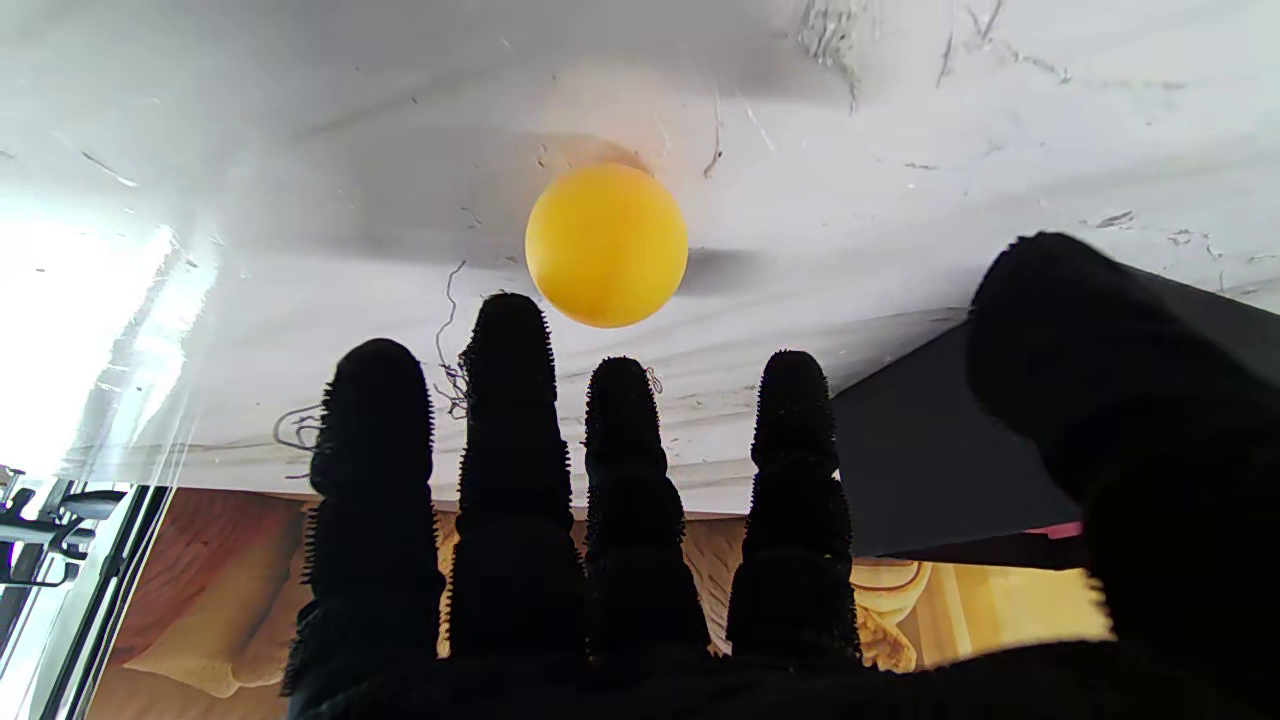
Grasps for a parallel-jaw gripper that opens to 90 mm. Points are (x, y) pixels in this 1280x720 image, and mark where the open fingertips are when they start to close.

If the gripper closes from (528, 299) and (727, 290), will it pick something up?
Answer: No

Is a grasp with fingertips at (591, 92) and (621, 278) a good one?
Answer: Yes

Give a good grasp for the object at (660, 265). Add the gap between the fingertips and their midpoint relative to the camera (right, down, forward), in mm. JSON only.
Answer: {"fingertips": [[481, 197], [740, 182]], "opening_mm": 64, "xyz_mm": [-7, -41, 133]}

